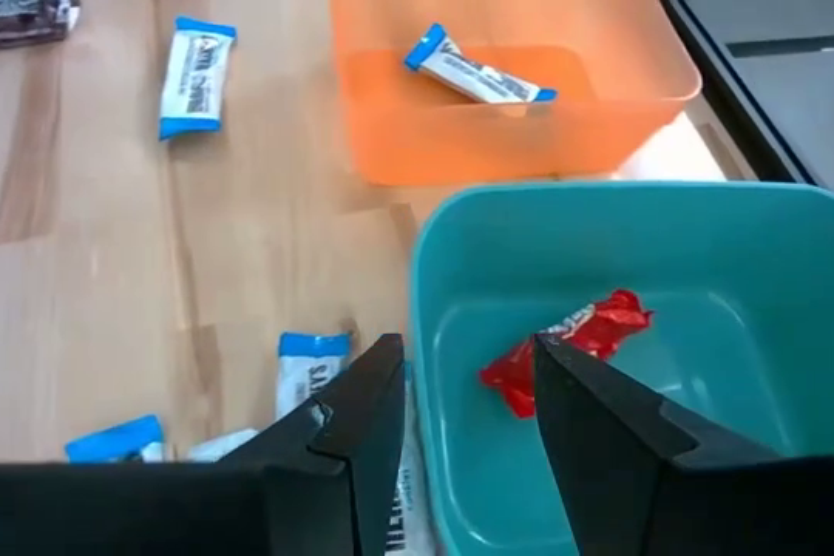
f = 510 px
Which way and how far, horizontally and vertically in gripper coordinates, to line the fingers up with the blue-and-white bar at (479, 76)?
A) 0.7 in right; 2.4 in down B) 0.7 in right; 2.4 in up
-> B)
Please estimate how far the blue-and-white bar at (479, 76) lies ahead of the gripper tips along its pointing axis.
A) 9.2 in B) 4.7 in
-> A)
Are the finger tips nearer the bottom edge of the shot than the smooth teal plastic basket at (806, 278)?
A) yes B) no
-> A)
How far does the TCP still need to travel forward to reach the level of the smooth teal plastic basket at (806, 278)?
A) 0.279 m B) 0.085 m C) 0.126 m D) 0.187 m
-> C)
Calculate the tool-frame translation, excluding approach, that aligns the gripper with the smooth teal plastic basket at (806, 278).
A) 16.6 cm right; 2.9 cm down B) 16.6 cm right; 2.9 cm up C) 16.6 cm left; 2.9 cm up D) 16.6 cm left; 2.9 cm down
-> A)
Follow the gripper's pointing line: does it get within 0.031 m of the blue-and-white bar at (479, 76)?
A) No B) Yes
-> A)
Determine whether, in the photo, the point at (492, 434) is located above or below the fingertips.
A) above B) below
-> B)
